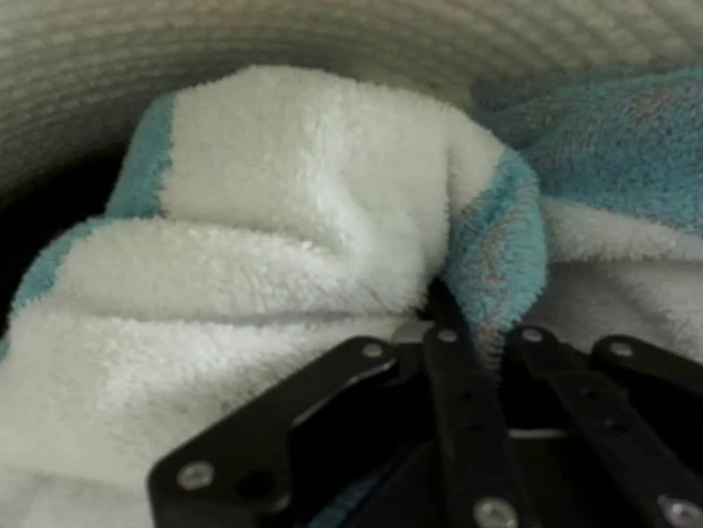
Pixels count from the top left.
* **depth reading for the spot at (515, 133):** 16.9 centimetres
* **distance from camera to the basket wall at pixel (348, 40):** 17.3 centimetres
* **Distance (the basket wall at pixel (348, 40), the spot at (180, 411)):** 12.3 centimetres
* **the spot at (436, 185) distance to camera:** 14.0 centimetres
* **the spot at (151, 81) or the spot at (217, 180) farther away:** the spot at (151, 81)
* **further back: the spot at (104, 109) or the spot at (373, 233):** the spot at (104, 109)
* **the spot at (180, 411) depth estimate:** 11.5 centimetres
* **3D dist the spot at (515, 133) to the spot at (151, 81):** 12.4 centimetres
